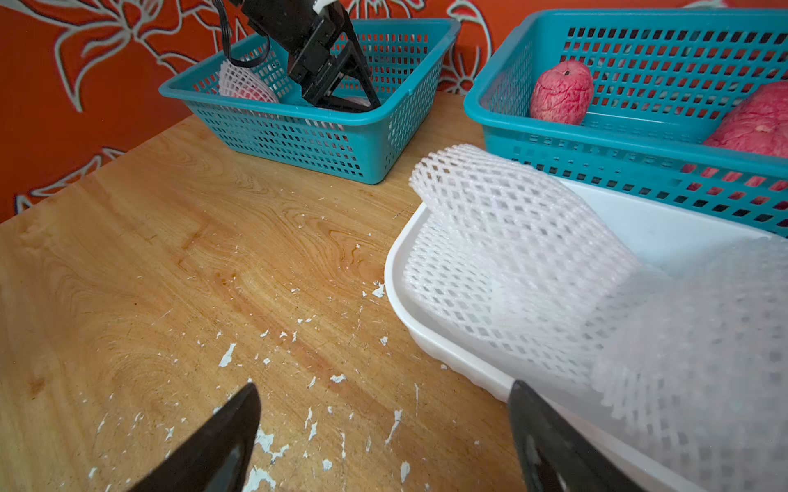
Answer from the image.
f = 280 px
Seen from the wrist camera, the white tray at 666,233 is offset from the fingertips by 19.9 cm to the right.
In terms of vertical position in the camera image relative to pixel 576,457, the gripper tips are further up.
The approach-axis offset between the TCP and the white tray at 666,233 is 11.7 cm.
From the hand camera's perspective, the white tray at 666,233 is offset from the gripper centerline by 0.4 cm up.
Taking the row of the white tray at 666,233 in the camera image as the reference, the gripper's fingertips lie below it.
